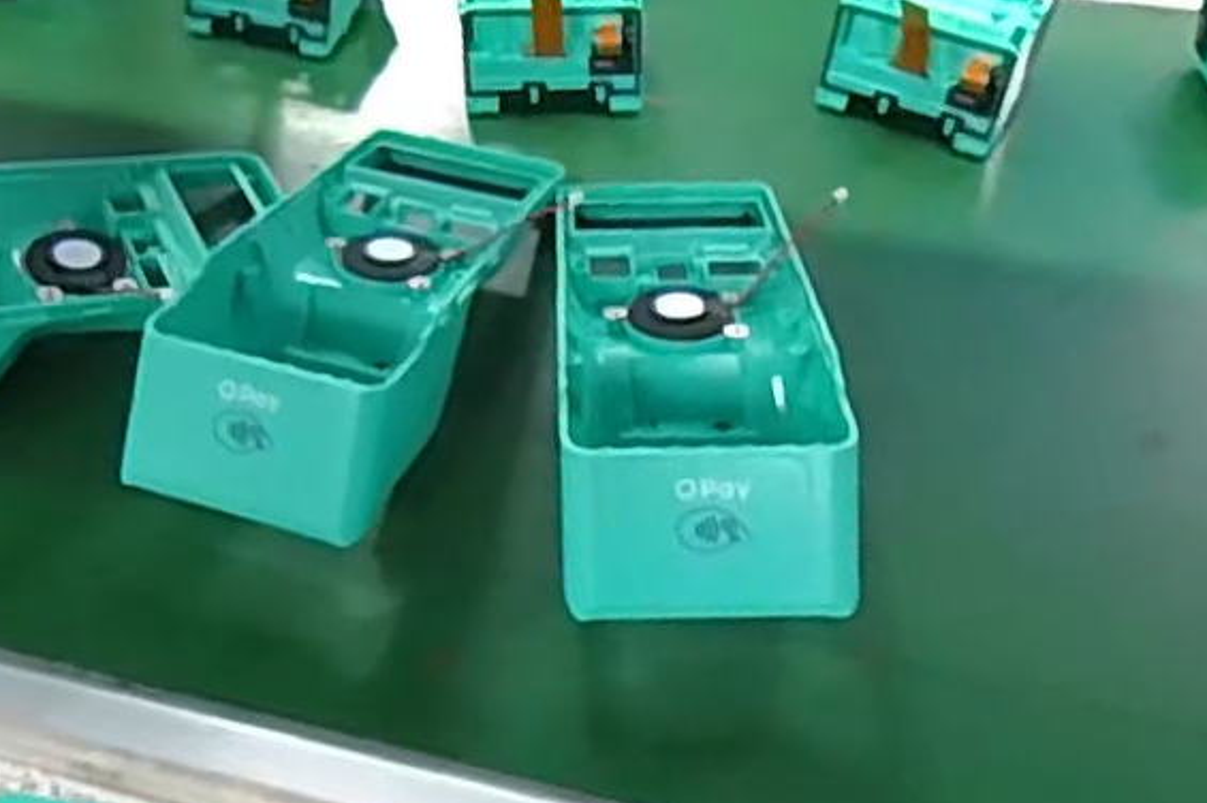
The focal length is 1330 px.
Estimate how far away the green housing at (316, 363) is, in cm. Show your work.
Opposite edges: (417, 134), (220, 512)
Actual size ≈ 14.2 cm
Size in the image = √((417 - 220)² + (512 - 134)²) = 426 px
Depth = focal length × actual size / size in the image = 1330 × 14.2 / 426 = 44.3 cm
